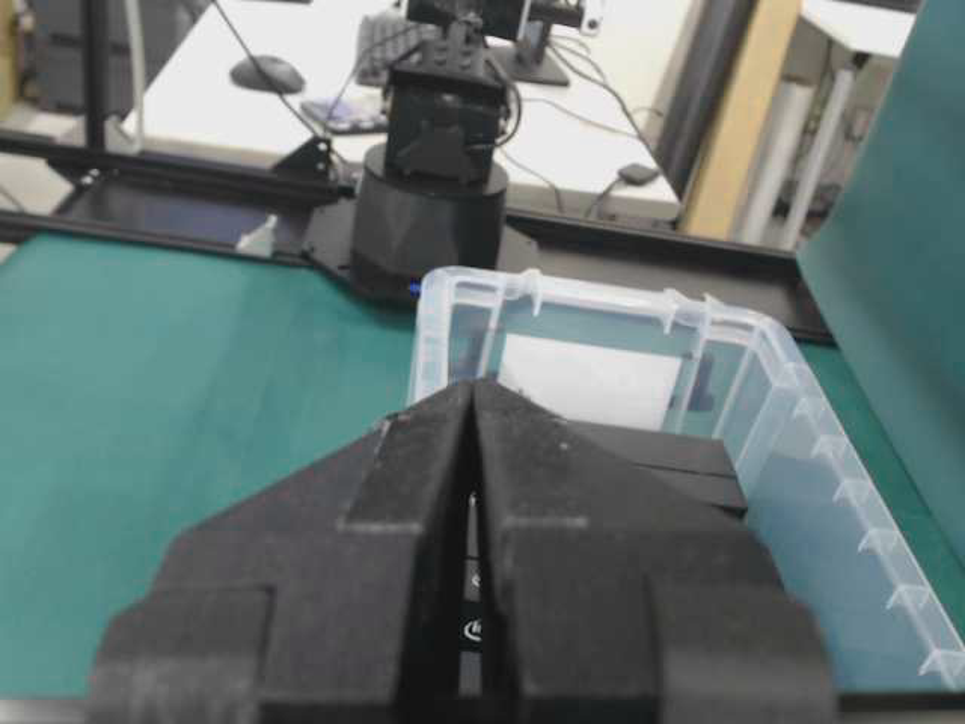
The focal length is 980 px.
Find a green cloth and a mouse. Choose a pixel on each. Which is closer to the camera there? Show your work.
Green cloth: at (882, 267), depth ≈ 80.8 cm
Mouse: at (282, 74), depth ≈ 133.4 cm
Compare the depths: 80.8 < 133.4
Answer: green cloth
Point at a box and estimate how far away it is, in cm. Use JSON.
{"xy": [729, 376], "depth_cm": 50.4}
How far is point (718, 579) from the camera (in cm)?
7.6
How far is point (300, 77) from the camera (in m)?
1.343
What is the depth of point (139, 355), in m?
0.663
